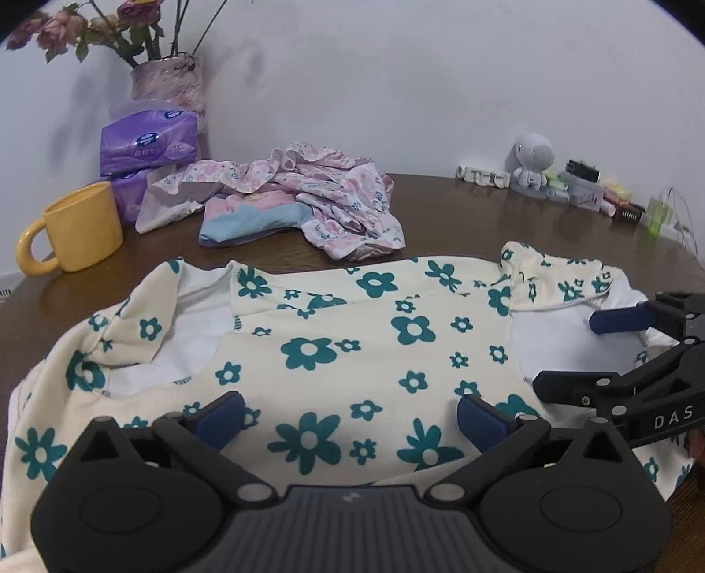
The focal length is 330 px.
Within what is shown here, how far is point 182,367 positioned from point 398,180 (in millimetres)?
483

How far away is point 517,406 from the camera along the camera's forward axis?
0.522 ft

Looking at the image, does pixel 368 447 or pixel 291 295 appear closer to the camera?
pixel 368 447

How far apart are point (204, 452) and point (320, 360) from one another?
0.11 m

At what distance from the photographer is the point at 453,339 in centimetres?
19.9

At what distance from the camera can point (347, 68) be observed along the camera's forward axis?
45.9 cm

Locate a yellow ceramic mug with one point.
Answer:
(74, 229)

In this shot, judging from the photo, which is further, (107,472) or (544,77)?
(544,77)

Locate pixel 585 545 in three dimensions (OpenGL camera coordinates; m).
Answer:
(0.041, -0.039, -0.035)

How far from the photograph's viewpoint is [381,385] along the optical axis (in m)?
0.17

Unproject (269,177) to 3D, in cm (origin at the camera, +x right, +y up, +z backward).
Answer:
(-10.4, 17.8, -37.7)

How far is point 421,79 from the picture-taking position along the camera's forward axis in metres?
0.48

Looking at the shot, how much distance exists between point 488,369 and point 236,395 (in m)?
0.14

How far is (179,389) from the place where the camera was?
0.15 metres

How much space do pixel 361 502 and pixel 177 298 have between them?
0.617 feet

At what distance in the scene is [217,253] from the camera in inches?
11.46

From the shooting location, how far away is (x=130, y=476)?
0.05 m

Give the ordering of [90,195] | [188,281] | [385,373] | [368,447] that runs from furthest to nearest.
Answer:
[90,195]
[188,281]
[385,373]
[368,447]
